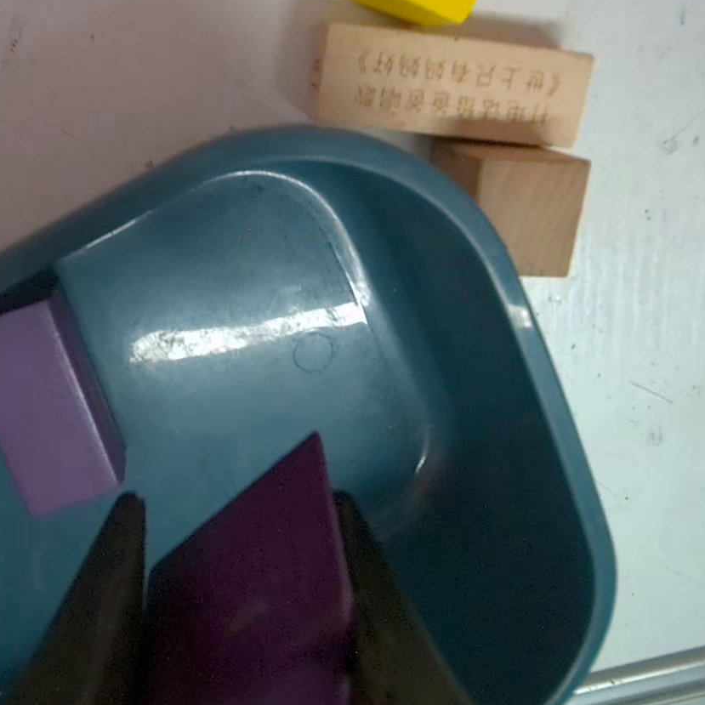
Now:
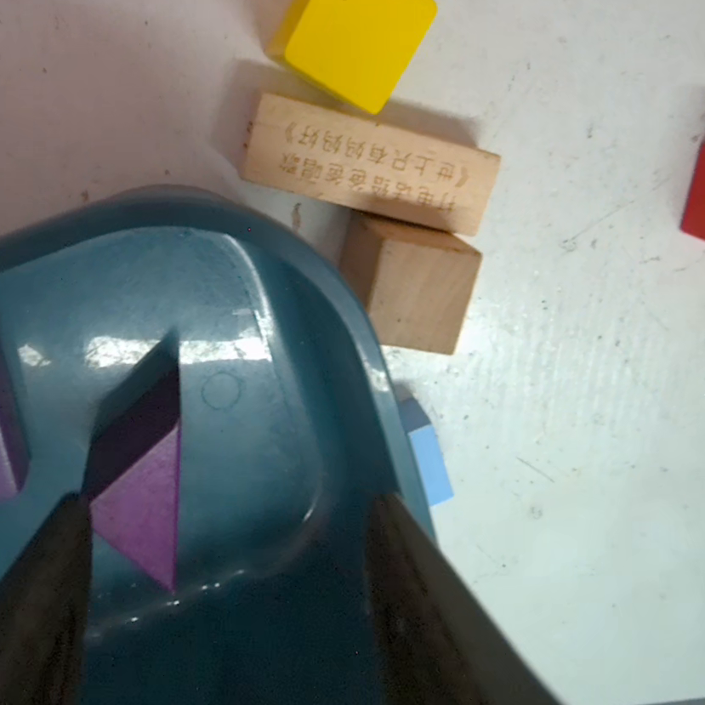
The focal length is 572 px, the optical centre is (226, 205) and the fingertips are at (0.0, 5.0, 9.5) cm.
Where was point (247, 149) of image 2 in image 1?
[317, 88]
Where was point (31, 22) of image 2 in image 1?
out of view
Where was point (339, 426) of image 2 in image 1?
[443, 372]
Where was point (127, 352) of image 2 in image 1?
[210, 325]
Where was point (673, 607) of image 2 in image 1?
out of view
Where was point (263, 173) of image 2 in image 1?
[337, 111]
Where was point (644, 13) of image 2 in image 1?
out of view
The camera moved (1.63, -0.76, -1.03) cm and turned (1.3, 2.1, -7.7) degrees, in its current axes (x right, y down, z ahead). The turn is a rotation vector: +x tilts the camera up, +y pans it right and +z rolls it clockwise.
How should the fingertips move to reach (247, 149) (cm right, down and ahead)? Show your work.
In image 1: (317, 88)
Lens distortion: small
With the camera's turn undone = (317, 88) rotated by (-1.3, -2.1, 7.7) degrees = (309, 114)
Parallax in x = 309 - 247 = 62 px
Pixels from centre = 309 - 226 = 83 px
Depth = (focal length × move right - pixels from centre × move ahead) / parallax = (572 × 1.63 - 83 × (-1.03)) / 62 = (932.36 - (-85.49)) / 62 = 1017.85 / 62 = 16.4 cm
Right of the camera = (x - centre x) × depth / focal length = (247 - 226) × 16.4 / 572 = 0.6 cm
Down from the camera = (y - centre y) × depth / focal length = (149 - 205) × 16.4 / 572 = -1.6 cm
Offset = (right, down, depth) - fingertips = (0.6, -1.6, 16.4) - (0.0, 5.0, 9.5) = (0.6, -6.6, 6.9) cm
Between the fingers? no
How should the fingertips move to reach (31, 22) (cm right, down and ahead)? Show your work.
In image 1: out of view, so can't triangulate
Estimated depth ≈ 16.0 cm
Right of the camera ≈ -5.5 cm
Down from the camera ≈ -4.8 cm
Offset = (right, down, depth) - fingertips = (-5.5, -4.8, 16.0) - (0.0, 5.0, 9.5) = (-5.5, -9.8, 6.5) cm
Between the fingers? no
